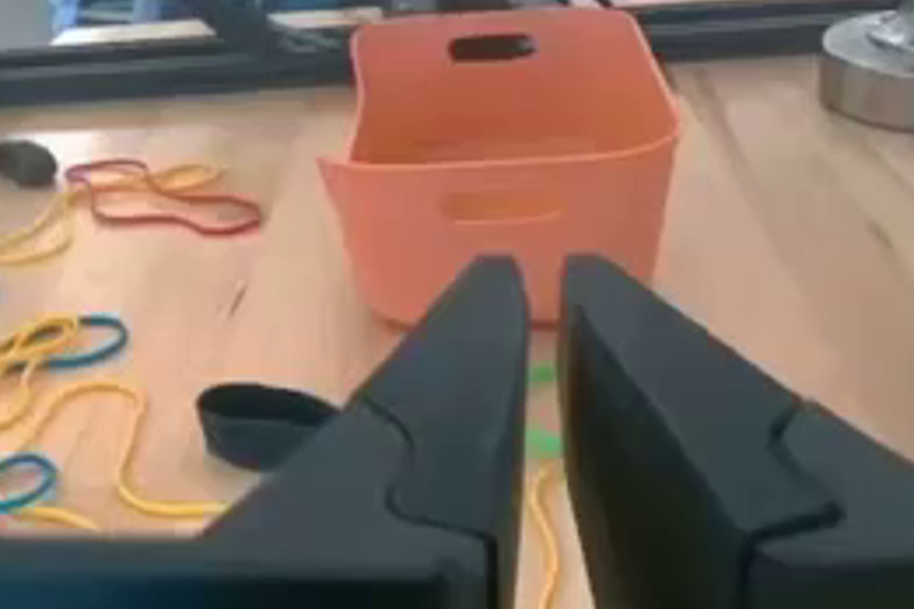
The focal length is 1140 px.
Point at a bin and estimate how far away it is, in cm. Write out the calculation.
Location: (499, 169)
Edges: (320, 171), (673, 163)
Apparent size = √((673 - 320)² + (171 - 163)²) = 353 px
True size ≈ 13.0 cm
Distance from the camera = focal length · true size / apparent size = 1140 · 13.0 / 353 = 42.0 cm
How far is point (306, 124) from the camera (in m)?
0.70
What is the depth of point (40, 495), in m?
0.38
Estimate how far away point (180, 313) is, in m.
0.49
